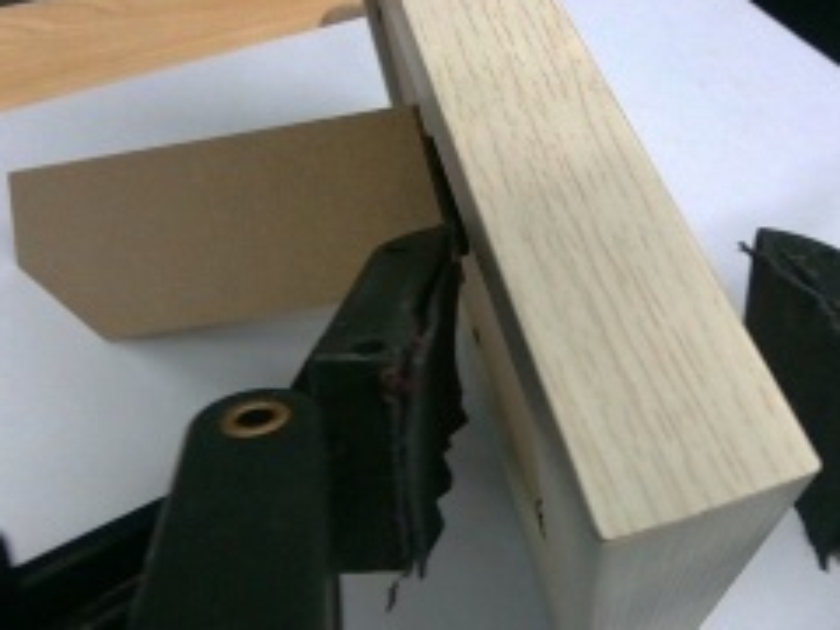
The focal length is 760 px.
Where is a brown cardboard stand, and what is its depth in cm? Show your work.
Position in the image: (211, 222)
Endpoints: (211, 137), (242, 320)
Apparent size = √((242 - 211)² + (320 - 137)²) = 186 px
True size ≈ 6.0 cm
Distance from the camera = focal length × true size / apparent size = 760 × 6.0 / 186 = 24.5 cm
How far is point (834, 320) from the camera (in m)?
0.084
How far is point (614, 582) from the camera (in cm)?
7.6
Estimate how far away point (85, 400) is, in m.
0.246
